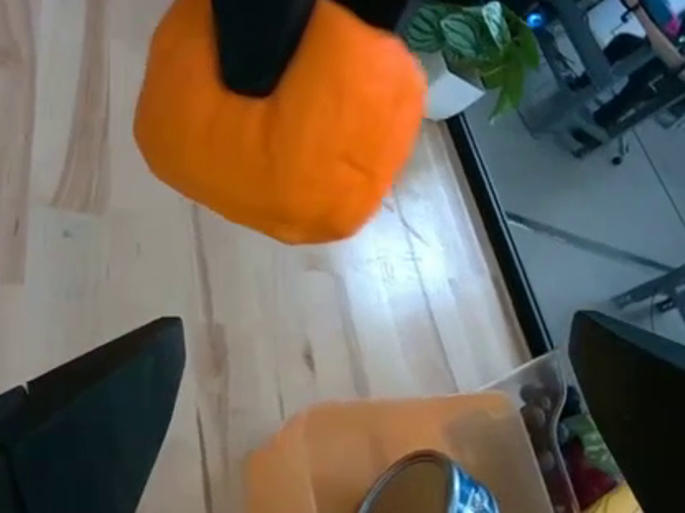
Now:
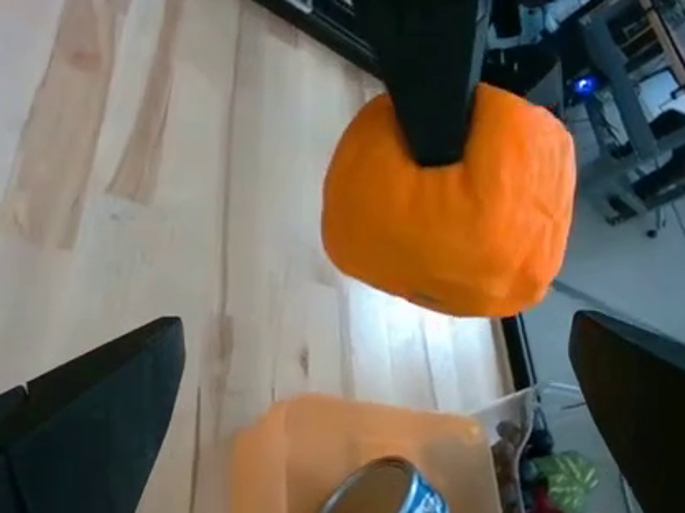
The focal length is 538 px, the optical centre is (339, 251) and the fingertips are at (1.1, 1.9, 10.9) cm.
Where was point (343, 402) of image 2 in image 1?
[359, 403]
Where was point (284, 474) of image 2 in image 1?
[311, 491]
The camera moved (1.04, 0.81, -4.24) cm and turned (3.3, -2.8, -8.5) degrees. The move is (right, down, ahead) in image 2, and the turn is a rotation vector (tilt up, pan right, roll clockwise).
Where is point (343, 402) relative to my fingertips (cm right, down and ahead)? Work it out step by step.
In image 1: (359, 403)
Lens distortion: small
With the camera's turn undone = (359, 403) rotated by (-3.3, 2.8, 8.5) degrees = (360, 441)
Disparity in y = 441 - 402 = 39 px
Pixels from centre = 441 - 251 = 190 px
Depth = (focal length × move down - pixels from centre × move ahead) / disparity = (538 × 0.81 - 190 × (-4.24)) / 39 = (435.78 - (-805.6)) / 39 = 1241.38 / 39 = 31.8 cm
Right of the camera = (x - centre x) × depth / focal length = (343 - 339) × 31.8 / 538 = 0.2 cm
Down from the camera = (y - centre y) × depth / focal length = (402 - 251) × 31.8 / 538 = 8.9 cm
From the fingertips = (right, down, depth) - fingertips = (0.2, 8.9, 31.8) - (1.1, 1.9, 10.9) = (-0.9, 7.0, 20.9) cm
Is that point where the fingertips would close? no
